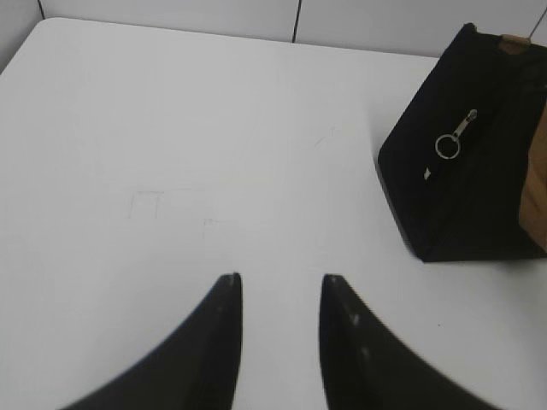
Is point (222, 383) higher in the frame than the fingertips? no
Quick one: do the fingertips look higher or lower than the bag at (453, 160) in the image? lower
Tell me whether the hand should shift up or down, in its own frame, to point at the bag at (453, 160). down
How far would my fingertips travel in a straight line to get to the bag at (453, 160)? ~305 millimeters
